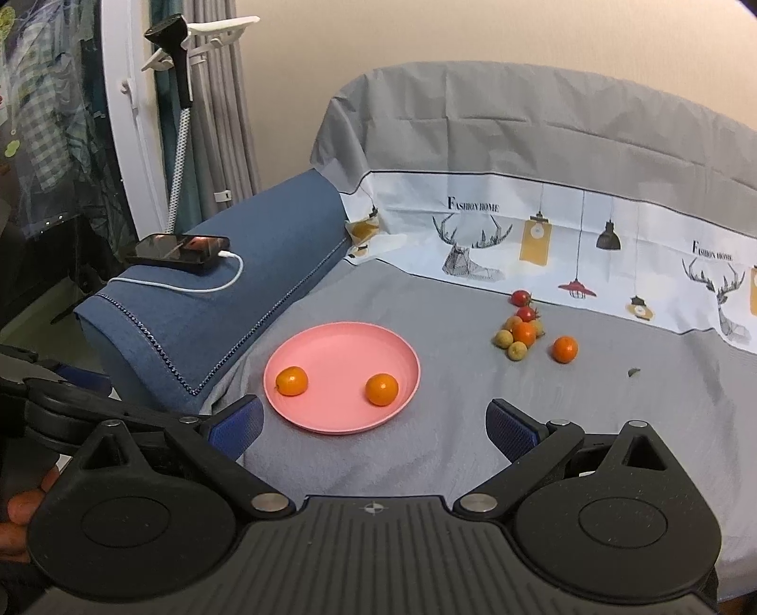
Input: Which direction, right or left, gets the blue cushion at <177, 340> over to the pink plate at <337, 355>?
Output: right
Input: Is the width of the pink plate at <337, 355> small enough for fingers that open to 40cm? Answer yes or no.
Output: yes
